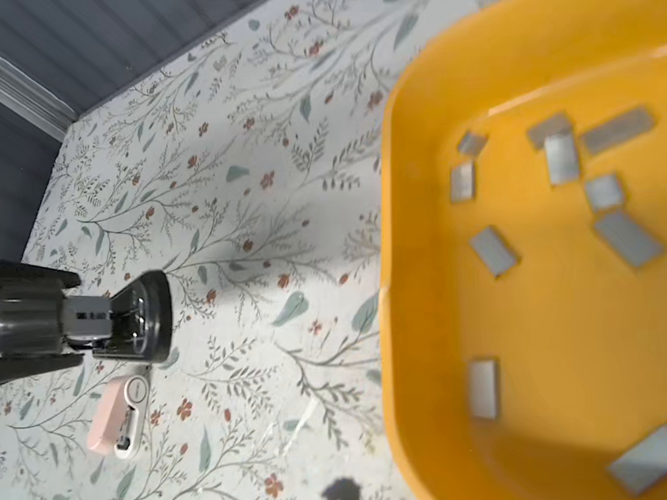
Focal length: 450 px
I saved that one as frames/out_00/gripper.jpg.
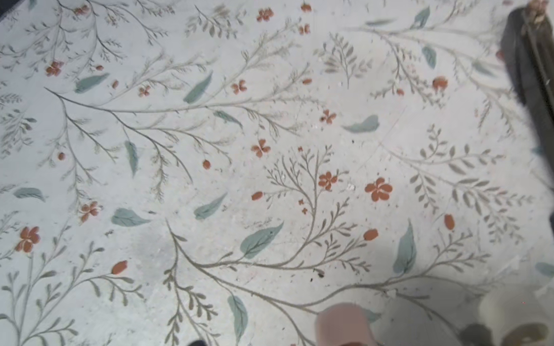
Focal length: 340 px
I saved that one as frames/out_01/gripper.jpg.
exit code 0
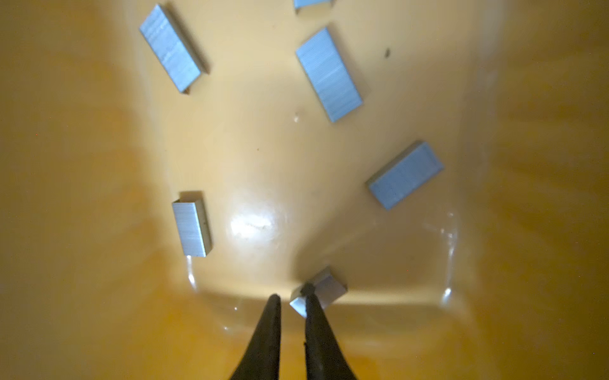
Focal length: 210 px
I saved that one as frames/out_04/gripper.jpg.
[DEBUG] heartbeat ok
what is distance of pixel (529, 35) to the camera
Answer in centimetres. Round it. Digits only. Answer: 7
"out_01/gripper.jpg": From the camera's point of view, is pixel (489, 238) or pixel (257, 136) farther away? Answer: pixel (257, 136)
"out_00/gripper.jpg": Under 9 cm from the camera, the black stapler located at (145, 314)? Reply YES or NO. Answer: NO
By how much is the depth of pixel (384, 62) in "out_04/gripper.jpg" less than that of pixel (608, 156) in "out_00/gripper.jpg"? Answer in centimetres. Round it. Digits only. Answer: 19
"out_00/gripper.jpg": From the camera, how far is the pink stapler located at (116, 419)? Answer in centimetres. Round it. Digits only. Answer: 34
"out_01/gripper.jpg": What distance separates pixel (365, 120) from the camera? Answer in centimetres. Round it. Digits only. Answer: 24
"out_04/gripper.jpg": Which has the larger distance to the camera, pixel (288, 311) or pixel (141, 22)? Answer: pixel (288, 311)
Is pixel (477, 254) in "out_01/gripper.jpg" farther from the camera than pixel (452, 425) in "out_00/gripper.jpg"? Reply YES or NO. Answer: NO
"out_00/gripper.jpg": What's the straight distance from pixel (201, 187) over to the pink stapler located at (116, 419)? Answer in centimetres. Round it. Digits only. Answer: 23
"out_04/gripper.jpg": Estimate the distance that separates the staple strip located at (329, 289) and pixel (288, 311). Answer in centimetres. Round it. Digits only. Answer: 3
